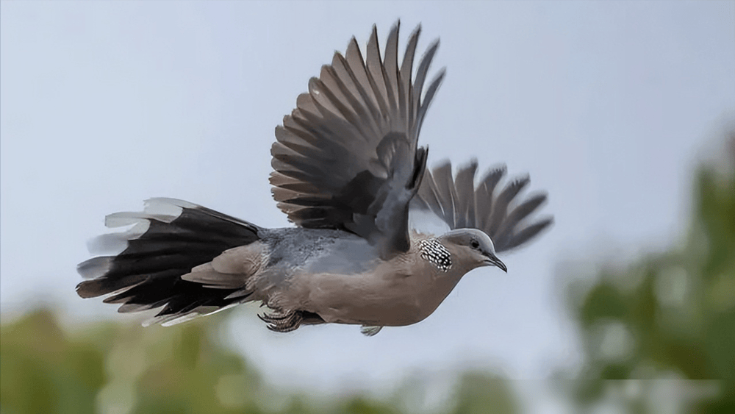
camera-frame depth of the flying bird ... 82.8 centimeters
